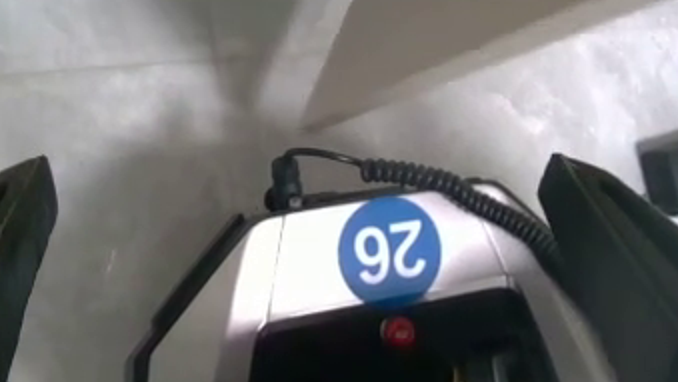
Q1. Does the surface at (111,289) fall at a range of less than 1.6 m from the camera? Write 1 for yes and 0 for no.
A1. 1

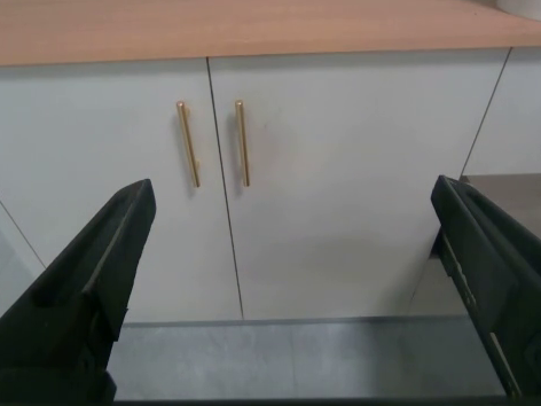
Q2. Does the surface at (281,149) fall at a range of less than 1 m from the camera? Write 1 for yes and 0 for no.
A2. 1

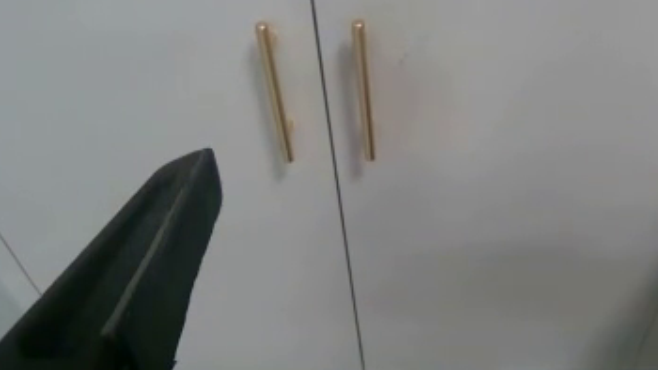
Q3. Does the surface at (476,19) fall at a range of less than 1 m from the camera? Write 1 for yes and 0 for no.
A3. 1

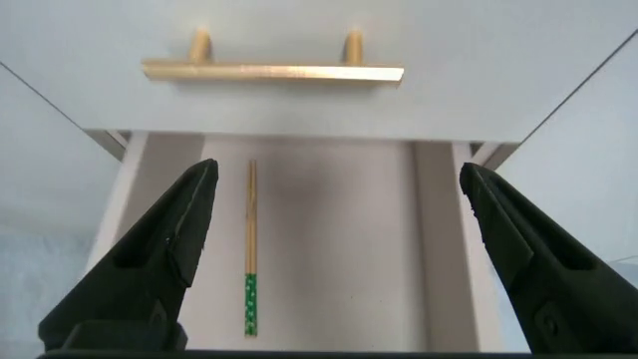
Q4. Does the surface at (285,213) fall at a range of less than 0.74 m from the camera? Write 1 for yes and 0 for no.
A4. 1

